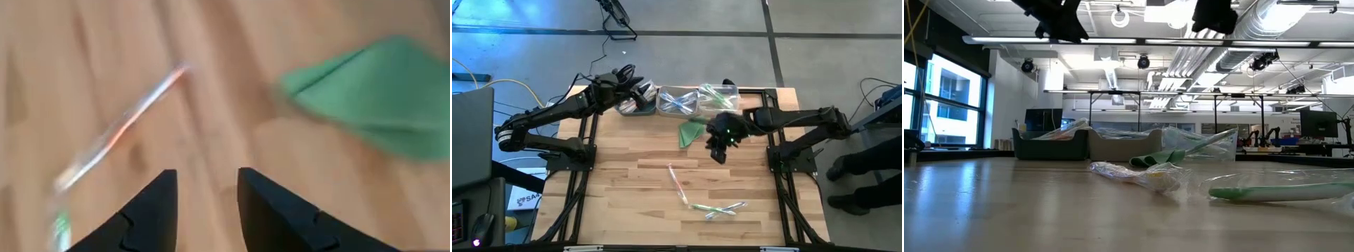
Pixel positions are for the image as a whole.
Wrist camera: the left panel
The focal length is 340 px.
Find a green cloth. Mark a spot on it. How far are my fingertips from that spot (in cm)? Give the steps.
Where the fingertips would meet: pixel (213, 179), depth ≈ 10.9 cm
Green cloth: pixel (394, 108), depth ≈ 30.0 cm
Ahead = object depth − fingertip depth = 30.0 − 10.9 = 19.1 cm
Right of the fingertips ≈ 17.9 cm
Down from the fingertips ≈ -3.1 cm
Straight-line distance = √(ahead² + right² + down²) = √(19.1² + 17.9² + (-3.1)²) = 26.4 cm
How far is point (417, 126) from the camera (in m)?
0.28
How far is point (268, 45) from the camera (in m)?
0.36
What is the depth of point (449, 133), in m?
0.27
